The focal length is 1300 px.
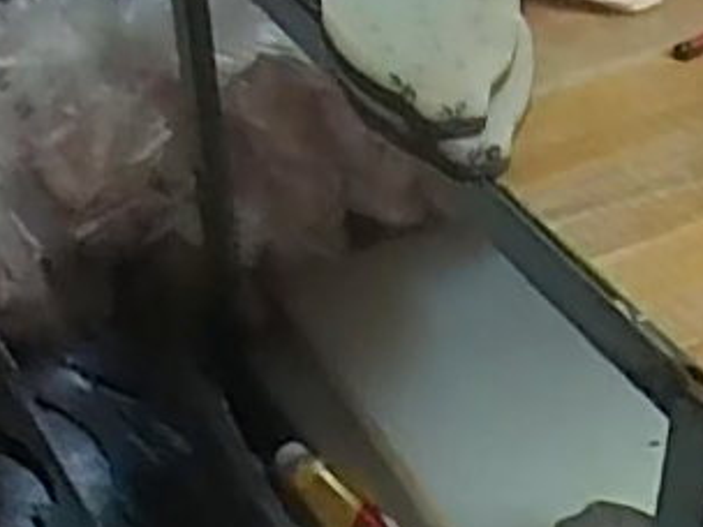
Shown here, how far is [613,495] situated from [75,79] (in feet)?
1.821

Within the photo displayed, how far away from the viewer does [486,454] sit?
1049 mm

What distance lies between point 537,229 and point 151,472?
1.312ft

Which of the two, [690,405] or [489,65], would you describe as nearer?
[690,405]

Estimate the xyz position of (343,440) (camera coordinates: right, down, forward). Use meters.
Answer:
(-0.006, 0.150, 1.112)

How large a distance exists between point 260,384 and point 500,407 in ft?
0.686

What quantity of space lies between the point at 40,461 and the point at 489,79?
1.399 feet

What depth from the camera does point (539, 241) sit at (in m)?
0.582

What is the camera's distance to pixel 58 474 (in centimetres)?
85.5

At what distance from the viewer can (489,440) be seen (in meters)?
1.053

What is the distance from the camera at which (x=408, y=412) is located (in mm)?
1095

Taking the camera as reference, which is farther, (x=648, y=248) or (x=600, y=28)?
(x=600, y=28)

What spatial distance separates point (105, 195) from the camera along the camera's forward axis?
3.501ft

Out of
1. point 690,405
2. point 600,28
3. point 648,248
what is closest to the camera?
point 690,405

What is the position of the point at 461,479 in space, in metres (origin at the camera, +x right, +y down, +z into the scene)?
(0.090, 0.175, 1.060)

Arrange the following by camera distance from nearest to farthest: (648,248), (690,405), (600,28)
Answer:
1. (690,405)
2. (648,248)
3. (600,28)

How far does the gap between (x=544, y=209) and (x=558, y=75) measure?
12.9 centimetres

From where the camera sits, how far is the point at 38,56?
1143 millimetres

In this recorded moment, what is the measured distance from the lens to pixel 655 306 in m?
0.536

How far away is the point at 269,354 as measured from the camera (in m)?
1.132

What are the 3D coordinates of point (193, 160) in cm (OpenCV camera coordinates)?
(-12.7, -8.4, 105.7)

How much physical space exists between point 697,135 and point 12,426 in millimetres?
487
